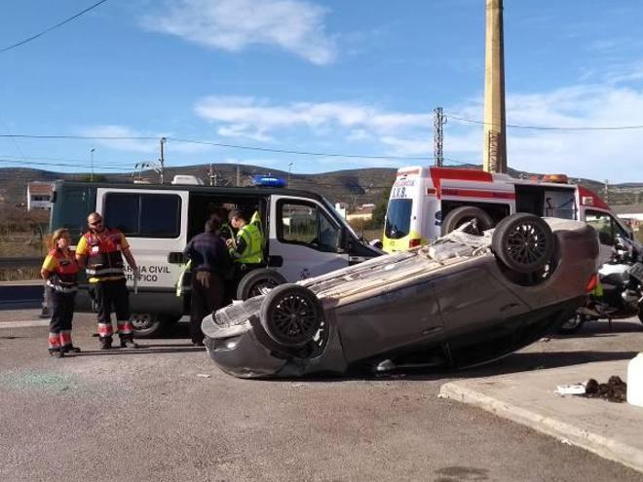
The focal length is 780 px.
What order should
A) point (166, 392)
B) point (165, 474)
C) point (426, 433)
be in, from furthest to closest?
point (166, 392)
point (426, 433)
point (165, 474)

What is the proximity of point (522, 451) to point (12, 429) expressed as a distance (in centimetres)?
390

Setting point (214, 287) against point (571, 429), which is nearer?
point (571, 429)

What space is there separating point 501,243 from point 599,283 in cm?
481

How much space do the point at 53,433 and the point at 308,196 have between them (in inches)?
246

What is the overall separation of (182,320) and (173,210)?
3.34m

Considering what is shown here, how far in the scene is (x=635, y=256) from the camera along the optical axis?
12.5 meters

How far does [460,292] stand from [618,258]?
5.76m

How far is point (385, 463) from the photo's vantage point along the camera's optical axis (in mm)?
5301

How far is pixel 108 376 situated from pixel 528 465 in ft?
15.4

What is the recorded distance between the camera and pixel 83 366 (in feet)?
28.8

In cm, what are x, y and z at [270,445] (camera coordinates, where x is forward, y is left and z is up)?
(569, 38, -150)

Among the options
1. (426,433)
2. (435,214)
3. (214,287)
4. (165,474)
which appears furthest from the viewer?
(435,214)

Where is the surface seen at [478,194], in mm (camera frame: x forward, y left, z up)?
(15325, -3077, 916)

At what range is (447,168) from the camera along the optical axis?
15.2 metres

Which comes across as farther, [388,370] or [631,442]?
[388,370]

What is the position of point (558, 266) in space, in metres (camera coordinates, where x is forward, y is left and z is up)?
(8.14, -2.45, -0.26)

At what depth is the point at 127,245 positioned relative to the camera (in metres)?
9.99

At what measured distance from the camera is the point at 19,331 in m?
12.0

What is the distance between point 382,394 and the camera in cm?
738

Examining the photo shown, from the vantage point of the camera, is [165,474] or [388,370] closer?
[165,474]

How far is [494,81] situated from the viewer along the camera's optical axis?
29114 mm

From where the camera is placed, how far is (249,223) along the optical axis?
10959 millimetres
